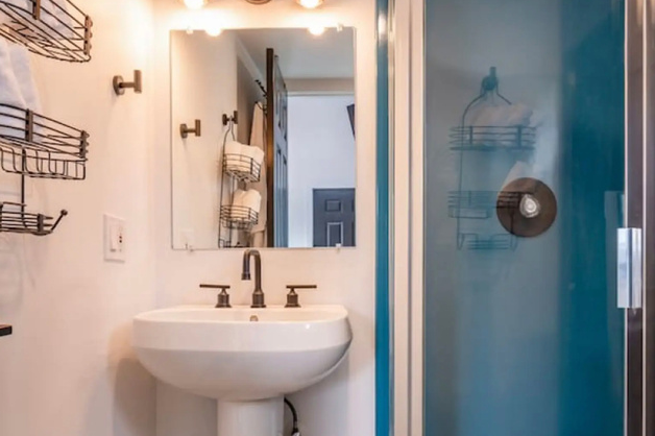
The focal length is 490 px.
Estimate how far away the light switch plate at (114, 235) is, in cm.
130.4
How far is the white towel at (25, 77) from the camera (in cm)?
76.1
